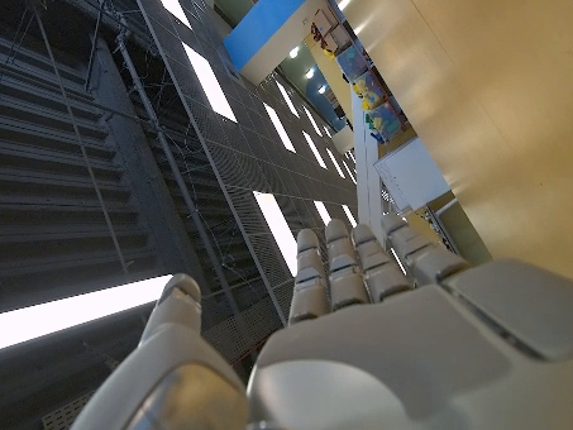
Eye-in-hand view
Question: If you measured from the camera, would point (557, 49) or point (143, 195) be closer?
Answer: point (557, 49)

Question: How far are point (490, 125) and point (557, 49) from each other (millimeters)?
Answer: 245

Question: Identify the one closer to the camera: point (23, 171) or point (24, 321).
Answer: point (24, 321)

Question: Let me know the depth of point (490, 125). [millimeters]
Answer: 511

